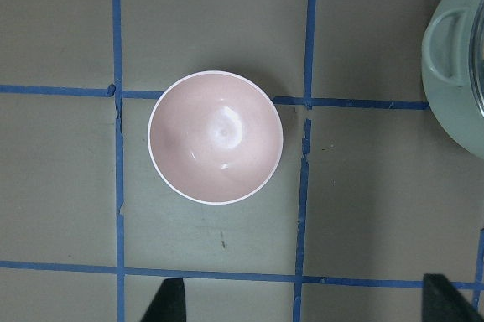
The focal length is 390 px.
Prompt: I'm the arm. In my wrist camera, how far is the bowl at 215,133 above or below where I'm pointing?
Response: up: 3.9 cm

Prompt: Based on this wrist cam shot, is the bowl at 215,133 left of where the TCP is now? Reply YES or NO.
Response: YES

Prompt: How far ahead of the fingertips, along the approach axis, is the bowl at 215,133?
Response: 33.5 cm

